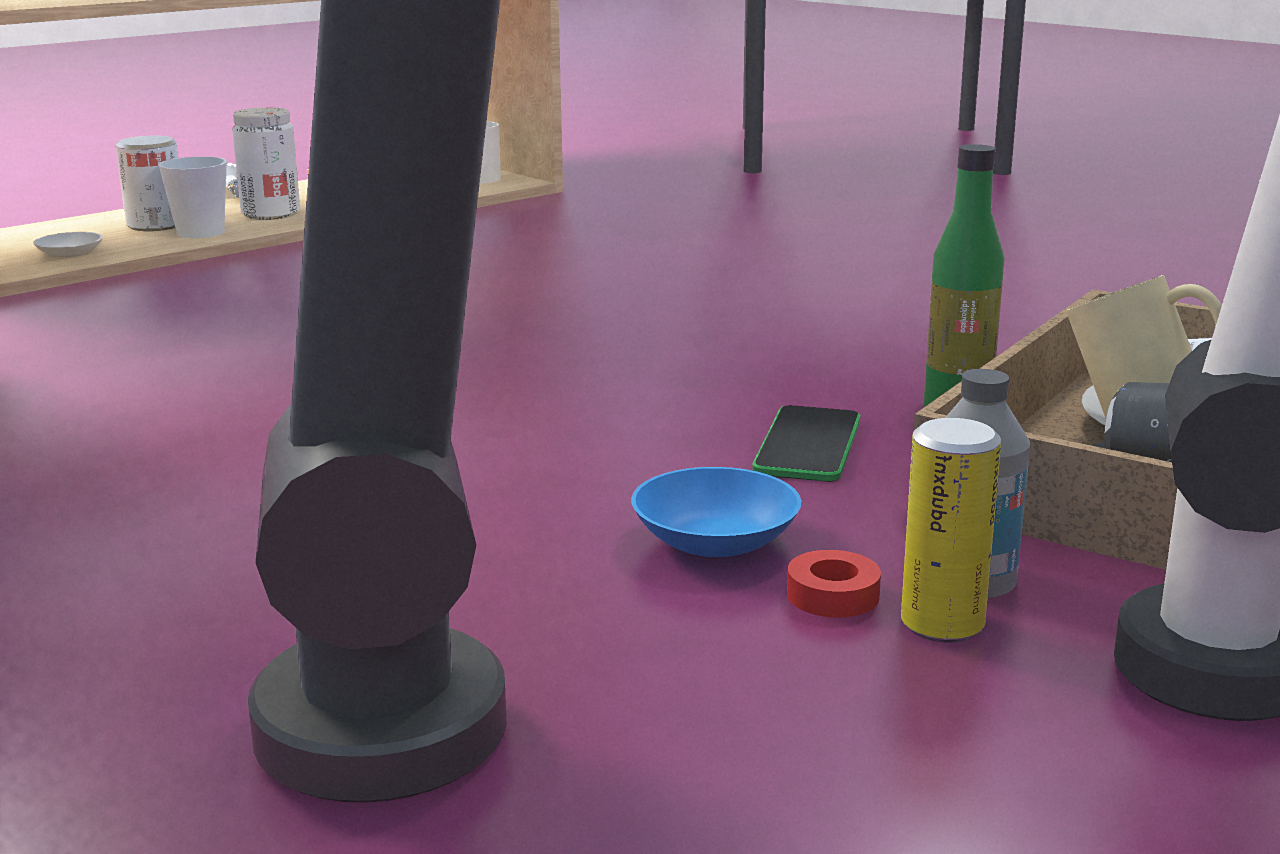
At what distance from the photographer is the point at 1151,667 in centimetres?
86.7

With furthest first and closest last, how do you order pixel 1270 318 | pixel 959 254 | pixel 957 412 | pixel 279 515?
pixel 959 254 > pixel 957 412 > pixel 1270 318 > pixel 279 515

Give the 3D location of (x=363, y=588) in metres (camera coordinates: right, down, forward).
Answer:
(-0.139, 0.081, 0.749)

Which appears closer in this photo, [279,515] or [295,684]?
[279,515]

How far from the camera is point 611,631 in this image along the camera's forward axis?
95.4 centimetres

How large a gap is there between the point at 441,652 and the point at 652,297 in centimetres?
89.9

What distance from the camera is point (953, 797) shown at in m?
0.786

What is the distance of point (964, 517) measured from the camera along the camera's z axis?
2.963ft

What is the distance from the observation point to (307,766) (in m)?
0.778

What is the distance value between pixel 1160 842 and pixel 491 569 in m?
0.477

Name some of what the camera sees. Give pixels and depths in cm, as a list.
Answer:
- bowl (716, 509): 111.2 cm

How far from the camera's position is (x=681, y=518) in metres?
1.101

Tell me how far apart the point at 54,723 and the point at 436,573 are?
0.273m

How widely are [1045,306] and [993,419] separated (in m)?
0.704

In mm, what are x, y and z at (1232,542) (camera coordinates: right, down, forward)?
(332, 65, 837)

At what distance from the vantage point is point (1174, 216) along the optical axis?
2.012 meters

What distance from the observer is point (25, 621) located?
971mm

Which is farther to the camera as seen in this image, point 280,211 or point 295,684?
point 280,211
